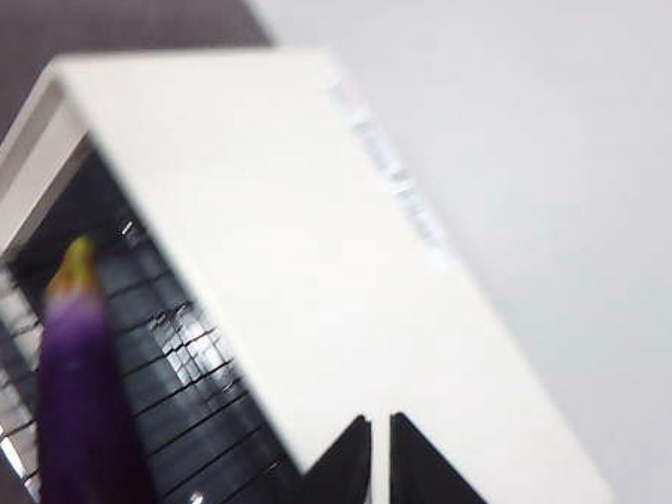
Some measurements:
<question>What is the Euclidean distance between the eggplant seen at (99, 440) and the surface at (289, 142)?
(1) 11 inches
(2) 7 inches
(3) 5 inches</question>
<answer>2</answer>
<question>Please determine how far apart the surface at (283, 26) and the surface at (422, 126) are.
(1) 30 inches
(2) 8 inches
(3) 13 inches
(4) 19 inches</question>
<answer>2</answer>
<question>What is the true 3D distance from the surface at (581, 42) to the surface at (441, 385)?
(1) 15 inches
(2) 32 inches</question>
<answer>1</answer>
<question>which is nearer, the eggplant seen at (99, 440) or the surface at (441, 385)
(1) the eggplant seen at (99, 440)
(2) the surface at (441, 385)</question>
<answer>1</answer>
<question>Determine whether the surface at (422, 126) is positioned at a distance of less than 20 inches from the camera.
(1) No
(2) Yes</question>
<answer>1</answer>
